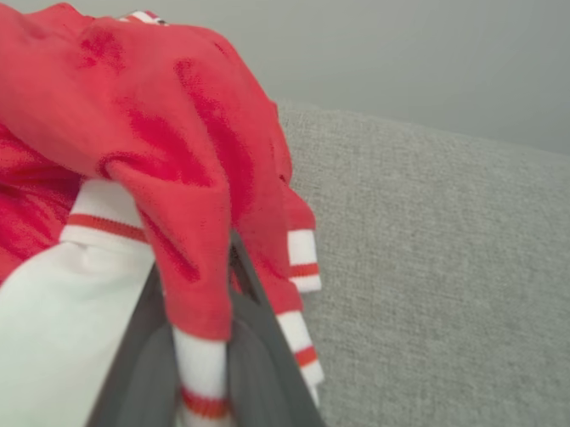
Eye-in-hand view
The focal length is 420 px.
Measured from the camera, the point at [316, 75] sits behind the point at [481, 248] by 29.5 cm.
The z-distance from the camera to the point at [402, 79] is 45.8 cm.
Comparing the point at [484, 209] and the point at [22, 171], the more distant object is the point at [484, 209].
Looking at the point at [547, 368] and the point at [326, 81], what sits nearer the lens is the point at [547, 368].
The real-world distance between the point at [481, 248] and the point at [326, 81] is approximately 34.1 cm.
